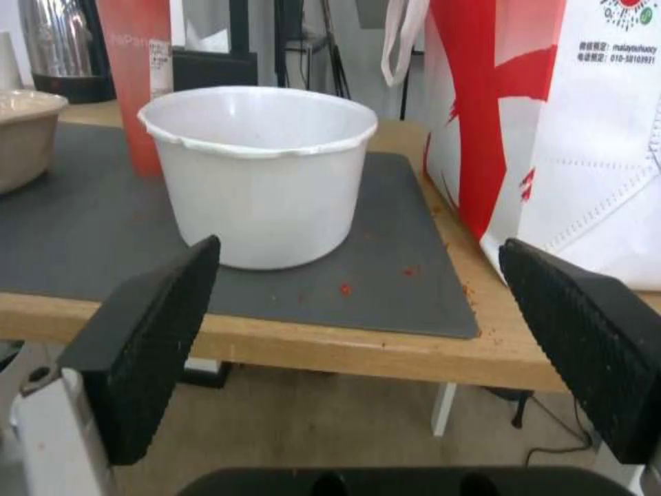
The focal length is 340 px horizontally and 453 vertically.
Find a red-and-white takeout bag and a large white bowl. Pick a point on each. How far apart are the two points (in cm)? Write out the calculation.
Red-and-white takeout bag: pixel (551, 124), depth ≈ 27.5 cm
Large white bowl: pixel (258, 173), depth ≈ 25.4 cm
Difference across the image ≈ 23.9 cm
Depth difference = 27.5 − 25.4 = 2.1 cm
Distance = √(difference across the image² + depth difference²) = √(23.9² + 2.1²) = 24.0 cm
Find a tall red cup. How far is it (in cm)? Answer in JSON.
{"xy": [138, 76], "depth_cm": 40.3}
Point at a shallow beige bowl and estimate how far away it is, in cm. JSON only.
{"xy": [24, 134], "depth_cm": 36.5}
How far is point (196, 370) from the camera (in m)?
1.298
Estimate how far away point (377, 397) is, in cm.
135.0
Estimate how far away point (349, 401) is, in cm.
131.7
